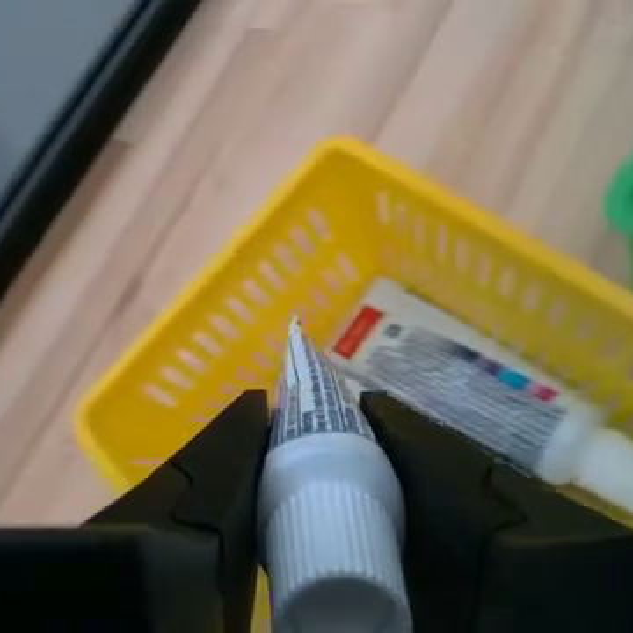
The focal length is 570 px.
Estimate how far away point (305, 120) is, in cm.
24.3
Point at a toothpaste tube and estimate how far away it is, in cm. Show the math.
Pixel: (317, 461)
Edge pixels: (261, 481), (394, 472)
Span in pixels = √((394 - 261)² + (481 - 472)²) = 133 px
Physical span ≈ 1.9 cm
Depth = focal length × physical span / span in pixels = 570 × 1.9 / 133 = 8.1 cm
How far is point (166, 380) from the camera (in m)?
0.170
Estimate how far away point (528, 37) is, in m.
0.218
